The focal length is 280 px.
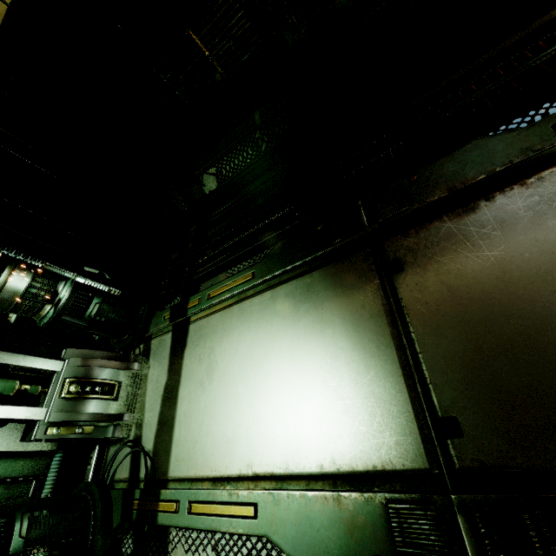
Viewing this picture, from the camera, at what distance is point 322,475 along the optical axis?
1.58 m

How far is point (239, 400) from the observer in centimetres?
216

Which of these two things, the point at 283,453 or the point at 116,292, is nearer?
the point at 283,453

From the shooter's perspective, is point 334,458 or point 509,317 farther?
point 334,458

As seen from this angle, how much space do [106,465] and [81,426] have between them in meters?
0.56

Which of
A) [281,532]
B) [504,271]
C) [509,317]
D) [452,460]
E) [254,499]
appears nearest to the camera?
[452,460]

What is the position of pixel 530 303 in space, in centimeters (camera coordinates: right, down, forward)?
(122, 12, 134)

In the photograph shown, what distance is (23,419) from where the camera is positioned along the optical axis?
245 cm

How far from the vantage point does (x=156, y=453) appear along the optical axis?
2.47 metres

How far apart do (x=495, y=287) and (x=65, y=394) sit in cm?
347

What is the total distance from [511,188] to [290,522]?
2262mm

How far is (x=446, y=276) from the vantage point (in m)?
1.62

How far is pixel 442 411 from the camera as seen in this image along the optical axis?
1374 millimetres

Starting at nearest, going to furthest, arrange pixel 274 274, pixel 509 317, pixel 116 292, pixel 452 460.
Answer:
pixel 452 460
pixel 509 317
pixel 274 274
pixel 116 292

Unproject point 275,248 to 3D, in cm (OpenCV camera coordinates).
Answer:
(-2, -28, 256)

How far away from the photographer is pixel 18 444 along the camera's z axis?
2.72m

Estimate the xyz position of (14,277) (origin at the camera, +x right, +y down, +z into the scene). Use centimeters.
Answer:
(-240, 0, 253)

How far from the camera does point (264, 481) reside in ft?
5.82

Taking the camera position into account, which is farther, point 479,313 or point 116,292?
point 116,292

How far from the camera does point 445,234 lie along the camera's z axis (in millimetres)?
1722

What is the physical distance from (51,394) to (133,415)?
0.76 meters

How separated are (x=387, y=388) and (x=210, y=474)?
146cm

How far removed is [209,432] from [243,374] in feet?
1.70
